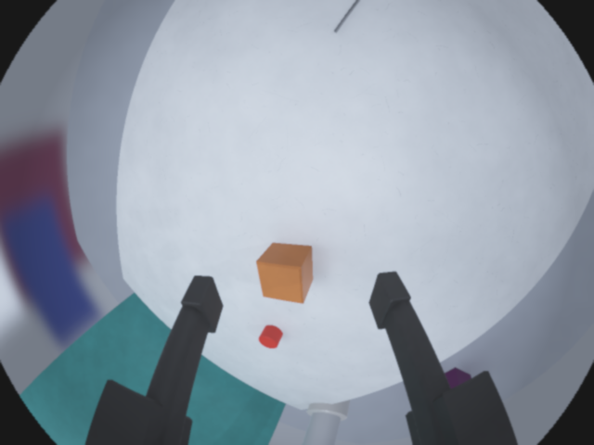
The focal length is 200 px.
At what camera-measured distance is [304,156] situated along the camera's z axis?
147 mm

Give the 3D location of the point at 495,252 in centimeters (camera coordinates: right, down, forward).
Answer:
(18.0, 2.7, 12.1)

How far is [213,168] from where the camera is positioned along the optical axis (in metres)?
0.174

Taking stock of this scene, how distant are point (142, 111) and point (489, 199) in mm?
374

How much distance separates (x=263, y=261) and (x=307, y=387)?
0.996 feet

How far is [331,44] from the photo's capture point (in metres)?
0.108

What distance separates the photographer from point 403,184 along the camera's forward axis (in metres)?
0.132

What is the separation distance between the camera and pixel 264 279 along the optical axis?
154mm

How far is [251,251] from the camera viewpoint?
0.195 metres

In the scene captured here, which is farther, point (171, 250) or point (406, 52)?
point (171, 250)

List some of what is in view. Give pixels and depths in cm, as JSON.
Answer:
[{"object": "cube", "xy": [286, 272], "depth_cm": 14.5}, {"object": "cylinder", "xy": [270, 336], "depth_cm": 21.1}]

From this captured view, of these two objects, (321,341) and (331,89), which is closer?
(331,89)

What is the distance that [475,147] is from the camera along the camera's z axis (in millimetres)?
103

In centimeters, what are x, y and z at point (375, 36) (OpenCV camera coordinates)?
(5.7, -13.5, 9.6)

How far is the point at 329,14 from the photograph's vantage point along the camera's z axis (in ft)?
0.315

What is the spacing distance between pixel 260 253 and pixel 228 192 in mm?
65

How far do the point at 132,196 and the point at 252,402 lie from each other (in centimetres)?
58.8
